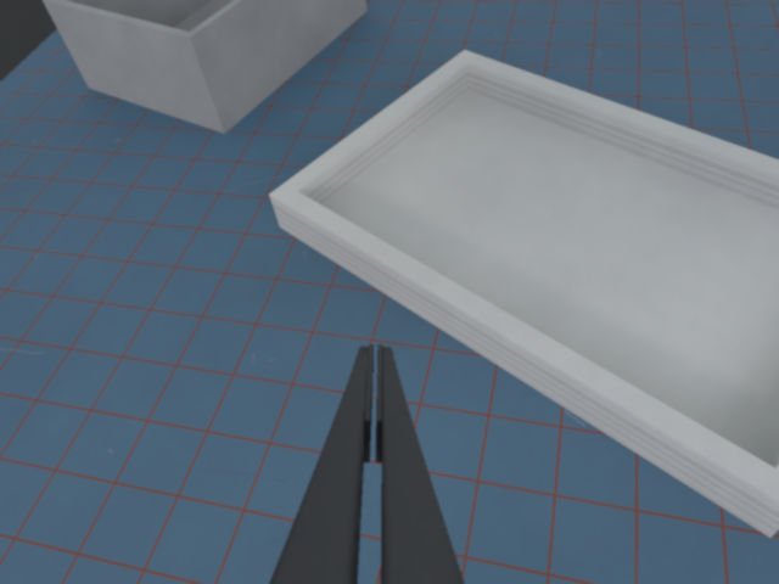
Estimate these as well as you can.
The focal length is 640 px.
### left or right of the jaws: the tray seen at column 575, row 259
right

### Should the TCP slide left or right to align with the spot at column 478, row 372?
right

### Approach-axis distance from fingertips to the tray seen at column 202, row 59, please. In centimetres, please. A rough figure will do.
approximately 16 cm

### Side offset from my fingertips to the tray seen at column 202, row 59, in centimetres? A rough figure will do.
left 8 cm

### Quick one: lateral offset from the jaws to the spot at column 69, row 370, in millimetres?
left 108 mm

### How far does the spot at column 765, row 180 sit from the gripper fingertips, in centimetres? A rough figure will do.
approximately 17 cm

